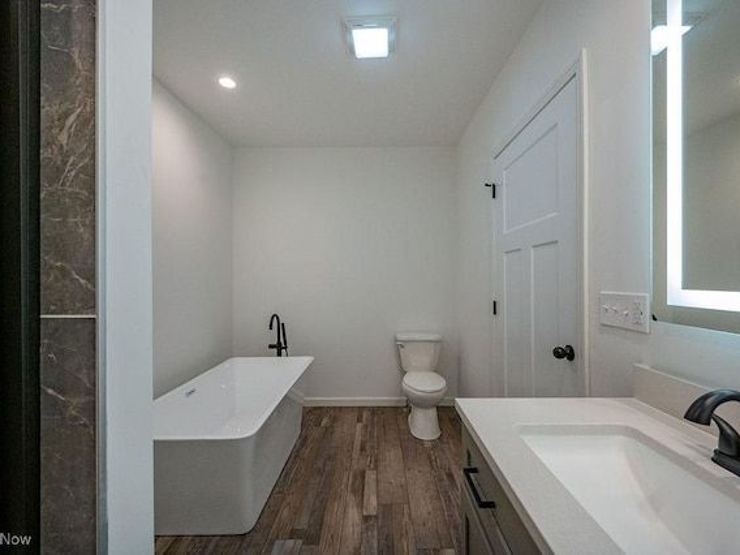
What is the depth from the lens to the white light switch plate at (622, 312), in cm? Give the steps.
Edges: (599, 315), (652, 315)
True size across the line of sight: about 17.4 cm
Apparent size = 652 - 599 = 53 px
Focal length: about 330 px
Depth = focal length * true size / apparent size = 330 * 17.4 / 53 = 108.3 cm
